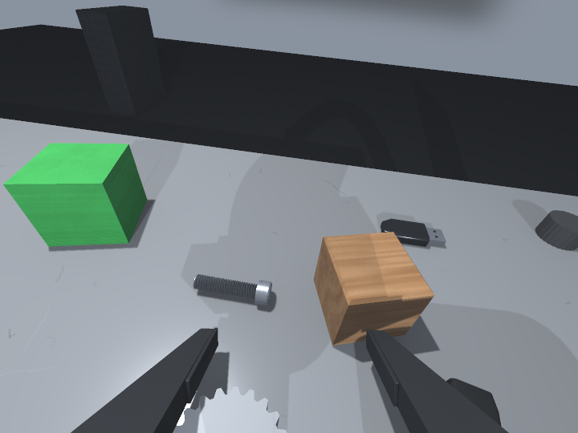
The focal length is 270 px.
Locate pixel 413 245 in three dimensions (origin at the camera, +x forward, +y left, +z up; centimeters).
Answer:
(18.7, -8.5, -2.0)

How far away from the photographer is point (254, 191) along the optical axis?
0.22 meters

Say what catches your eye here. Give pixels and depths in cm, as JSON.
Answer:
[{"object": "block", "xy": [80, 193], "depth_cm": 14.2}, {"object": "bolt", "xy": [235, 288], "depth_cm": 14.0}, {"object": "cap", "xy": [559, 230], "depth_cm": 19.1}, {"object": "plug", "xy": [413, 232], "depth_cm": 18.4}, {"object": "cube", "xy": [368, 286], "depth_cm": 11.2}]

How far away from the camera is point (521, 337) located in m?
0.14

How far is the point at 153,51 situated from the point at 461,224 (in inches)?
95.60

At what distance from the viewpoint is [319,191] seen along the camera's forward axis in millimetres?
227

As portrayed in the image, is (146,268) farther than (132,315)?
Yes

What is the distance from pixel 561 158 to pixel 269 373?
2.68 m

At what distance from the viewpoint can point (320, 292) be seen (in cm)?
14.4

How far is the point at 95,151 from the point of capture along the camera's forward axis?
0.16 metres

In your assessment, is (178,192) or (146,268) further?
(178,192)

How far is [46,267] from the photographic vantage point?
0.15 m

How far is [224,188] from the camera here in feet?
0.72

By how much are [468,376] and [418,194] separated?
14.7cm

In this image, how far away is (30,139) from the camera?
0.836 feet

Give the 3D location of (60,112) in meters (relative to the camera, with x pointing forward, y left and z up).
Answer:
(1.863, 1.559, 0.710)

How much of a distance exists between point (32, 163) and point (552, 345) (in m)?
0.29

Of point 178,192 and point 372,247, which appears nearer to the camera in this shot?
point 372,247
